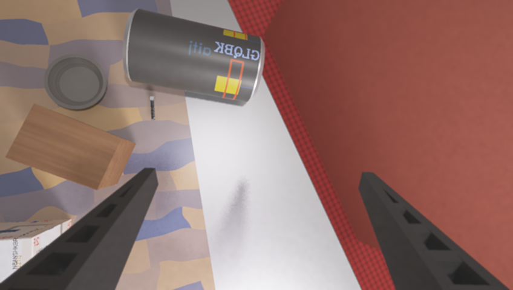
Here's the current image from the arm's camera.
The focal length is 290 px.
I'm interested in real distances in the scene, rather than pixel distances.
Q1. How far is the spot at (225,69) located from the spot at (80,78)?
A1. 148 millimeters

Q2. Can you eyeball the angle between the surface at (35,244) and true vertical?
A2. 1 deg

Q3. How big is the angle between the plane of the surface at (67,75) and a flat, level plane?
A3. 1 deg

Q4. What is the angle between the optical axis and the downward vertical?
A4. 14 deg

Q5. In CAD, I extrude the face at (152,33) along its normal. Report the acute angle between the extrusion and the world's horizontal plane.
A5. 86 deg

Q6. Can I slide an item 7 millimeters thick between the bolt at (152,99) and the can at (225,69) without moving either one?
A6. yes

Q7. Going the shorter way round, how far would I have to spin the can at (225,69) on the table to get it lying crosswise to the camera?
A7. 7 deg

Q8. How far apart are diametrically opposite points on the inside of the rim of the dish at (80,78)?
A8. 47 millimeters

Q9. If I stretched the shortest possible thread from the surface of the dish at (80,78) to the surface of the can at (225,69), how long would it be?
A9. 23 millimeters

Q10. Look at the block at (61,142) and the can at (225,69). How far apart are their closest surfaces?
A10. 52 millimeters

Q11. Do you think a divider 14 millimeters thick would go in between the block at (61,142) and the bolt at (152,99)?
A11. yes

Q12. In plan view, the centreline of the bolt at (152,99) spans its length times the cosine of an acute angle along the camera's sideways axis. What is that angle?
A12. 86 deg

